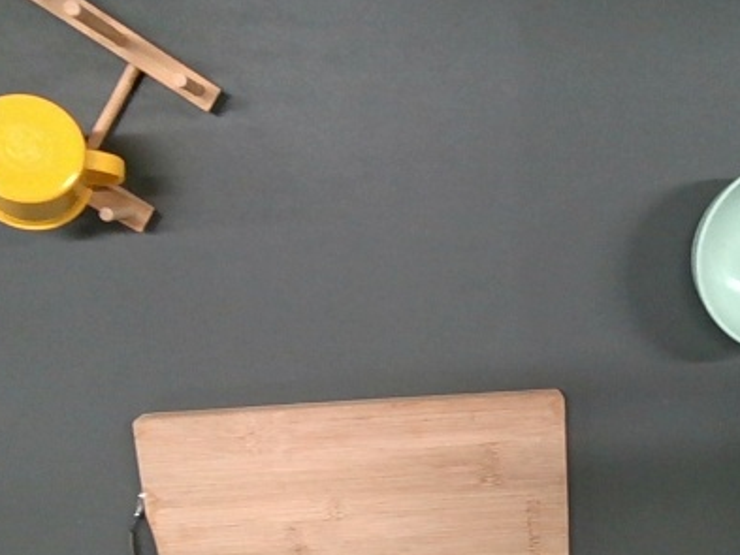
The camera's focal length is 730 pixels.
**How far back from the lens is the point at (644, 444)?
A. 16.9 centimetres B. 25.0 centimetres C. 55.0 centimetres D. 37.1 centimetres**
C

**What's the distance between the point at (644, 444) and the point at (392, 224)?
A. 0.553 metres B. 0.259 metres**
B

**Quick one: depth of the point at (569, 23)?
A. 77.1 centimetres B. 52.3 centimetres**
B

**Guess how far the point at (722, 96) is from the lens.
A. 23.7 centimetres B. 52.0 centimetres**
B

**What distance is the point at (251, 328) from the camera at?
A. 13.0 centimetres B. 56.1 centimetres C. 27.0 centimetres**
B

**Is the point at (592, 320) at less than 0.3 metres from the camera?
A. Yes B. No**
B

